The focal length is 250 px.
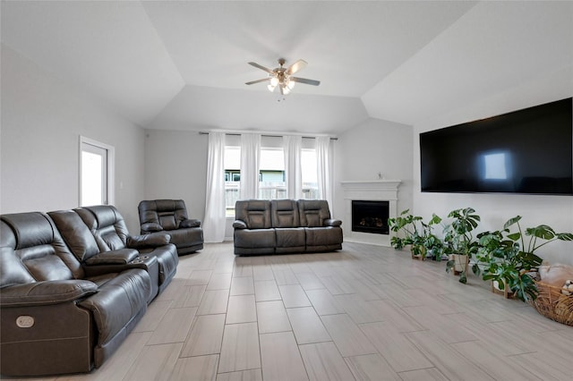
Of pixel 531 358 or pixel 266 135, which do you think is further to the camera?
pixel 266 135

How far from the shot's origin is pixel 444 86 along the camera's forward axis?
371cm

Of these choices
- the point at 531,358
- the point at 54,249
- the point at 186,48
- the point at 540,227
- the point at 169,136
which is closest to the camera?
the point at 531,358

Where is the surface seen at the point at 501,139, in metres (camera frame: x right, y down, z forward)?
(2.64, -0.63, 3.06)

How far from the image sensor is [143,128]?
5.67 metres

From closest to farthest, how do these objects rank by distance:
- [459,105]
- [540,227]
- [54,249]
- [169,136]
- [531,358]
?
[531,358], [54,249], [540,227], [459,105], [169,136]

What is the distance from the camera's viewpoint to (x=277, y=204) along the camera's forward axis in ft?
17.5

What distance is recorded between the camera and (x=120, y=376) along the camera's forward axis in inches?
62.7

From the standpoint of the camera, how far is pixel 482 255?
2.93 metres

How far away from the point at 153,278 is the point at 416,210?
478cm

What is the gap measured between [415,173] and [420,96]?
162 centimetres

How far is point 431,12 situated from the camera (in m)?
2.59

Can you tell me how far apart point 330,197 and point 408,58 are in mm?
3445

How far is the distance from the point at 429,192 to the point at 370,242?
5.83ft

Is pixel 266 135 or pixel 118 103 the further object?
pixel 266 135

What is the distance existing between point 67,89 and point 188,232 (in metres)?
2.67

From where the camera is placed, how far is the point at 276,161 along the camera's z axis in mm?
6336

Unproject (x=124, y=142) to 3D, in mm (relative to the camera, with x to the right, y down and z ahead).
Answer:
(-3100, -919, 4781)

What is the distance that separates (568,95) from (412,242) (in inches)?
108

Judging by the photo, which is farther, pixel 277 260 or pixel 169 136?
pixel 169 136

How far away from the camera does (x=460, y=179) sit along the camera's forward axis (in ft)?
11.9

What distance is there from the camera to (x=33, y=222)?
2.02 m

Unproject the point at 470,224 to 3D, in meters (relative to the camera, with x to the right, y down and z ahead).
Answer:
(2.58, 0.48, 3.49)
